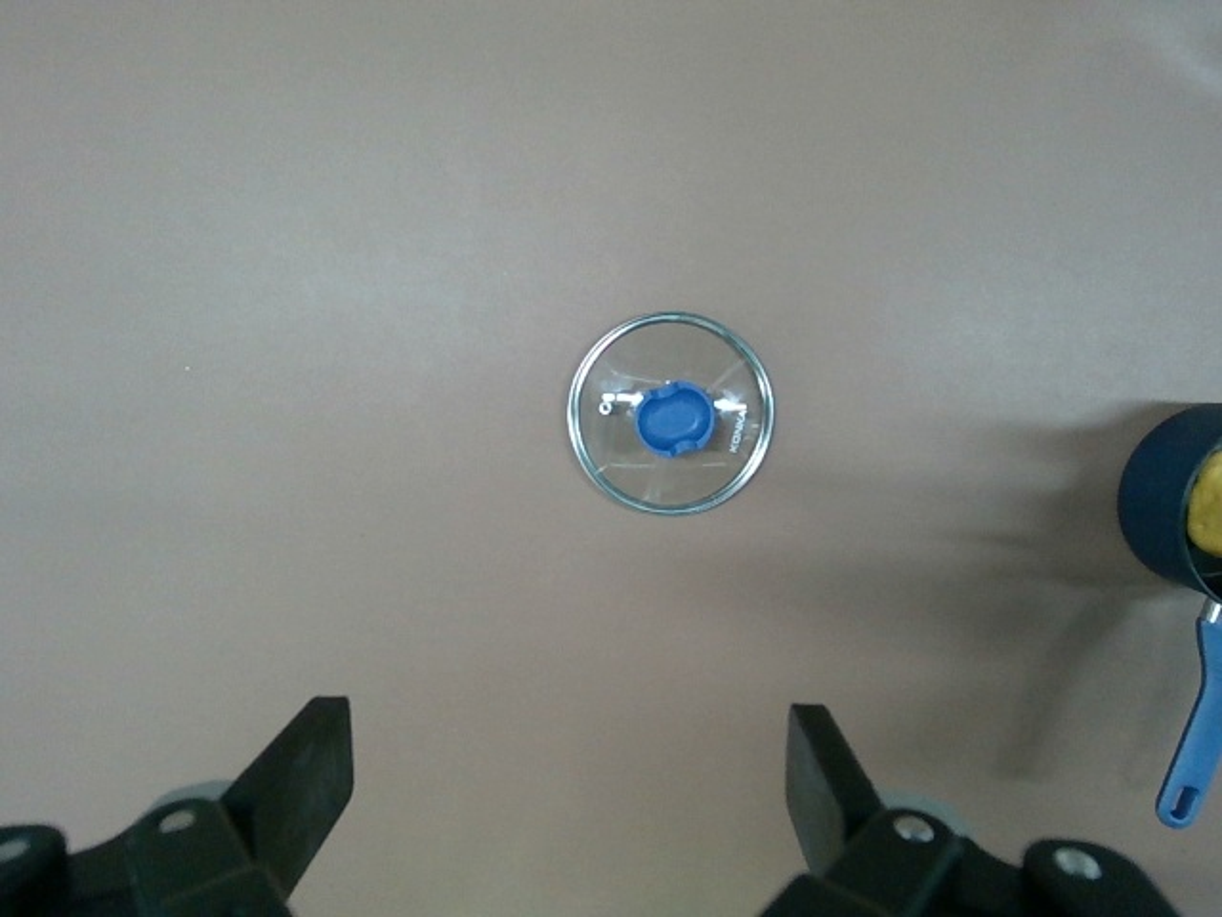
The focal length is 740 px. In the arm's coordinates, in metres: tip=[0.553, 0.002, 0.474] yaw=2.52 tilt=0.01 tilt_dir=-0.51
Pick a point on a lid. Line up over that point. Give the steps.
Lid: at (671, 413)
Where the gripper would land: (614, 489)
Gap right in the image ≈ 0.047 m
Gap up in the image ≈ 0.065 m
Image right, in the arm's axes = (cos(yaw), sin(yaw)) = (cos(2.52), sin(2.52)) = (-0.813, 0.582)
Image up, in the arm's axes = (-sin(yaw), cos(yaw)) = (-0.582, -0.813)
Move = gap right × image right + gap up × image up = 0.047 × (-0.813, 0.582) + 0.065 × (-0.582, -0.813) = (-0.076, -0.025) m
Goal = tip + move = (0.553, 0.002) + (-0.076, -0.025) = (0.477, -0.023) m
Length of the move = √((-0.076)² + (-0.025)²) = 0.080 m
Already lined up (within 0.02 m)? 0.080 ≥ 0.02, so no
